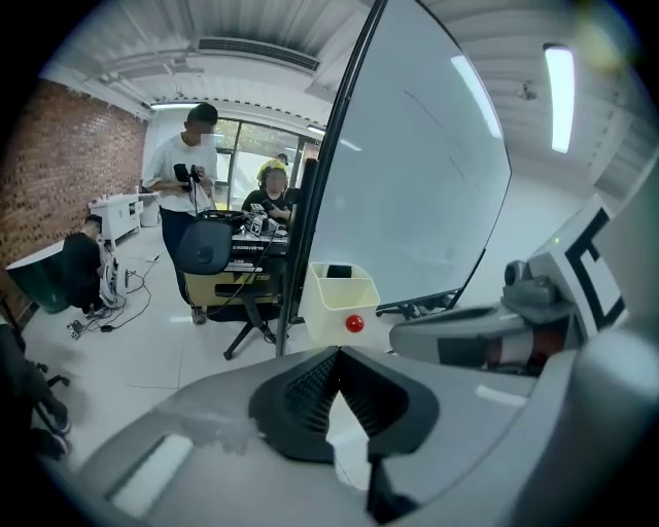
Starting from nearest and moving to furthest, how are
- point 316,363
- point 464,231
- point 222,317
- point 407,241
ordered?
point 316,363 < point 407,241 < point 464,231 < point 222,317

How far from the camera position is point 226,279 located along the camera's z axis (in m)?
0.715

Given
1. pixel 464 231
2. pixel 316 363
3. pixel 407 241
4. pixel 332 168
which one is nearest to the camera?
pixel 316 363

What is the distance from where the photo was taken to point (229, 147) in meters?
2.590

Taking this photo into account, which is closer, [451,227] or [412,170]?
[412,170]

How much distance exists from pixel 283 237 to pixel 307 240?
24.77 inches

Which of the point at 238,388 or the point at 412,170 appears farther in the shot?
the point at 412,170

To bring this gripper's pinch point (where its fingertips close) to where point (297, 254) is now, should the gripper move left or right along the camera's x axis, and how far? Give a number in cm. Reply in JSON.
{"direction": "left", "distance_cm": 6.7}

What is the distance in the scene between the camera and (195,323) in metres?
1.027

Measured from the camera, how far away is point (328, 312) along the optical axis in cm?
23.8

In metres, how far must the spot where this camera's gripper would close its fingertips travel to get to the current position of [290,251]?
0.183

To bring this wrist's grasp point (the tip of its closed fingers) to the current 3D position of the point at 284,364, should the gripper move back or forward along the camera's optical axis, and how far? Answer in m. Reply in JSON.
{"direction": "back", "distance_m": 0.039}

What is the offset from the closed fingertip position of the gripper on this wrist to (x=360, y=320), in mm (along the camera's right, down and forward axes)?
(43, 44, 147)

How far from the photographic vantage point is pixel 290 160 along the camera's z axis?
325.2cm

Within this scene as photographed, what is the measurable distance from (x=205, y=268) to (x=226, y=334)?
33.09 inches

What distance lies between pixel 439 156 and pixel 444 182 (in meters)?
0.079

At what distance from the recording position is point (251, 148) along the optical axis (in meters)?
2.802

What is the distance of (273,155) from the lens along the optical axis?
3.060 meters

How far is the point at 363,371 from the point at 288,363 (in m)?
0.041

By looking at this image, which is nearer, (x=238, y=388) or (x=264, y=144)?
(x=238, y=388)

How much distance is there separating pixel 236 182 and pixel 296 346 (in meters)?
3.624

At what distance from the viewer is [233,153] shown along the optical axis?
105.90 inches

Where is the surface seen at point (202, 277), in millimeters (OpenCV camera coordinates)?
(-655, 66, 654)

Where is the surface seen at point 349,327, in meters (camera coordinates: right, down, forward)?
(0.031, 0.109, 0.254)

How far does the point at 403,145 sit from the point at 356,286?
303 millimetres

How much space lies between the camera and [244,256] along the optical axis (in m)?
0.723

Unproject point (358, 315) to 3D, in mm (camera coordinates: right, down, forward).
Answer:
(48, 90, 263)
